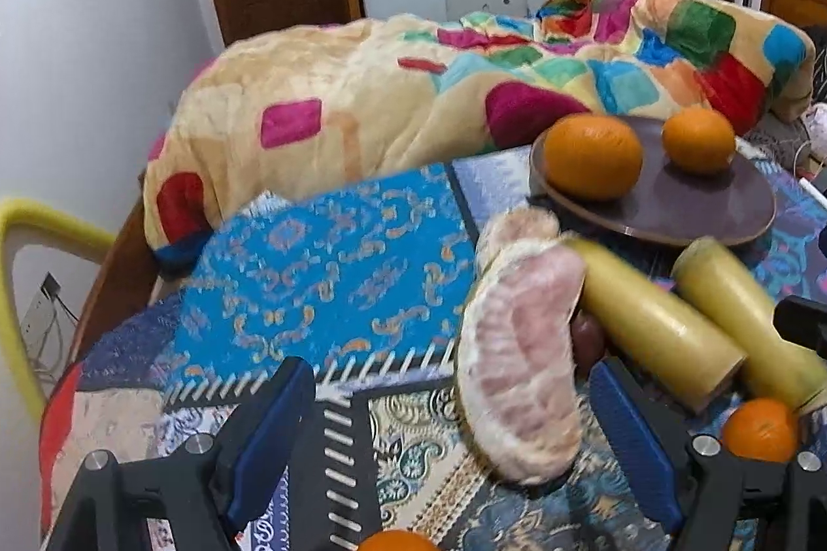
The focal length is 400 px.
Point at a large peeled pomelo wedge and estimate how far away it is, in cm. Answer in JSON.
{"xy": [517, 395], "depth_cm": 14.9}
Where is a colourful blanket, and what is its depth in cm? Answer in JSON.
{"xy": [299, 112], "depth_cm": 50.9}
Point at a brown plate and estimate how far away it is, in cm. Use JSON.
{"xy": [670, 206], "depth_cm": 25.6}
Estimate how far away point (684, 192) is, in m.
0.267
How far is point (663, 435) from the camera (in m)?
0.070
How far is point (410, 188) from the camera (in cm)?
30.8
